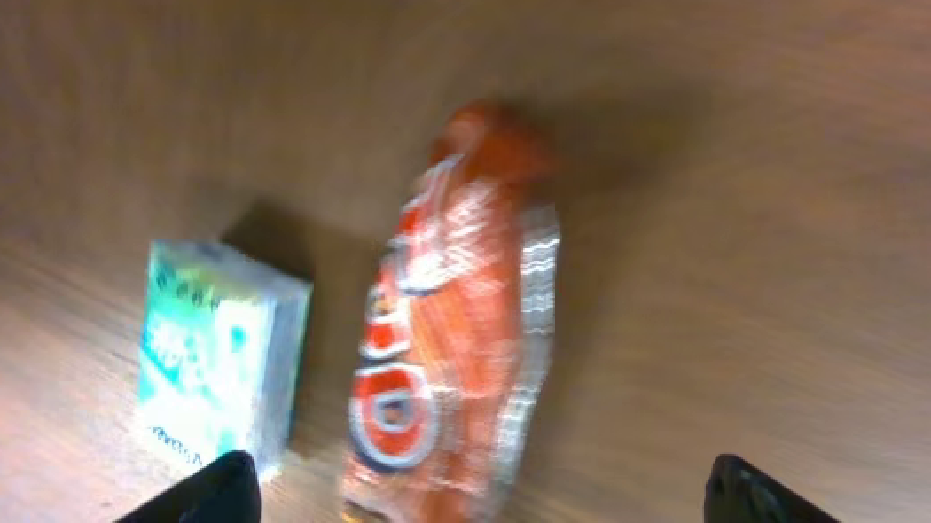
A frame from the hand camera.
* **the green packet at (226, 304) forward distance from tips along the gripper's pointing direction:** 7.9cm
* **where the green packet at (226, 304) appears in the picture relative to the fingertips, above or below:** above
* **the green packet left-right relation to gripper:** left
